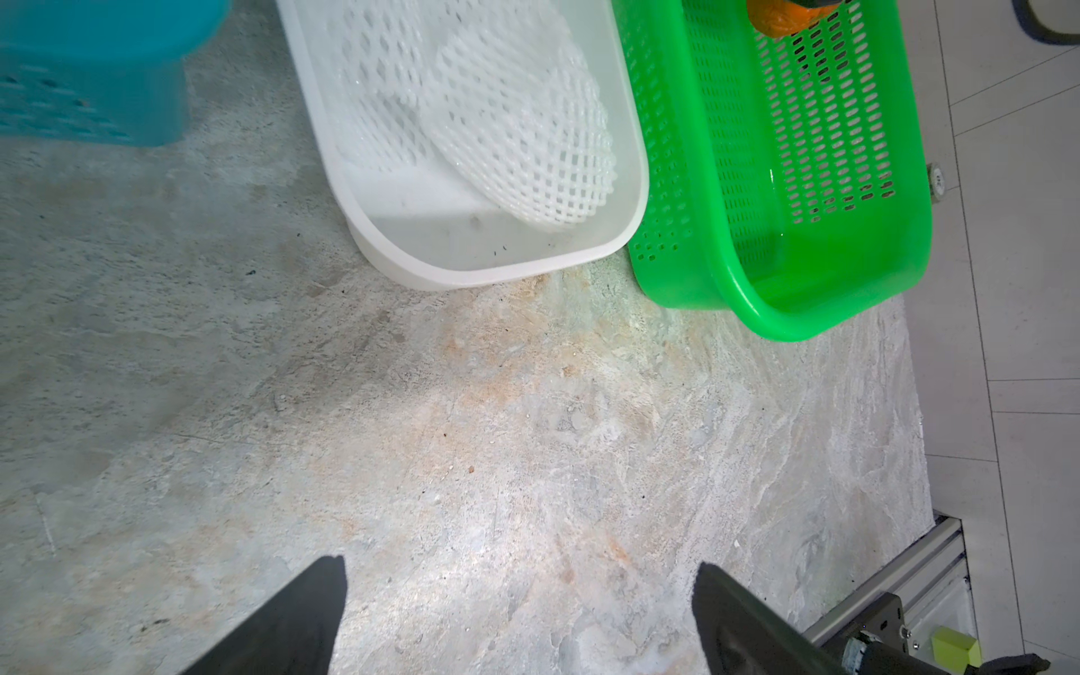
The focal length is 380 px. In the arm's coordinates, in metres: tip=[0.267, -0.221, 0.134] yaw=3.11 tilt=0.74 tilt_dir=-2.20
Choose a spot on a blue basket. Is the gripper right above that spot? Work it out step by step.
Blue basket: pixel (91, 66)
Where the gripper would land: (420, 481)
Offset right in the image ≈ -0.096 m
Offset up in the image ≈ 0.108 m
Image right, in the arm's axes = (cos(yaw), sin(yaw)) = (cos(3.11), sin(3.11)) = (-1.000, 0.032)
Image up, in the arm's axes = (-sin(yaw), cos(yaw)) = (-0.032, -1.000)
Move = offset right · image right + offset up · image up = -0.096 · (-1.000, 0.032) + 0.108 · (-0.032, -1.000) = (0.093, -0.111) m
Goal = tip + move = (0.267, -0.221) + (0.093, -0.111) = (0.360, -0.332) m
Length of the move = √(0.093² + (-0.111)²) = 0.145 m
Lined up (within 0.02 m)? 0.145 ≥ 0.02, so no
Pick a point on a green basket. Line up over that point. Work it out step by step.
Green basket: pixel (785, 228)
Where the gripper would land: (420, 481)
Offset right in the image ≈ 0.335 m
Offset up in the image ≈ 0.194 m
Image right, in the arm's axes = (cos(yaw), sin(yaw)) = (cos(3.11), sin(3.11)) = (-1.000, 0.032)
Image up, in the arm's axes = (-sin(yaw), cos(yaw)) = (-0.032, -1.000)
Move = offset right · image right + offset up · image up = 0.335 · (-1.000, 0.032) + 0.194 · (-0.032, -1.000) = (-0.341, -0.183) m
Goal = tip + move = (0.267, -0.221) + (-0.341, -0.183) = (-0.074, -0.404) m
Length of the move = √((-0.341)² + (-0.183)²) = 0.387 m
Lined up before moving (within 0.02 m)? 0.387 ≥ 0.02, so no
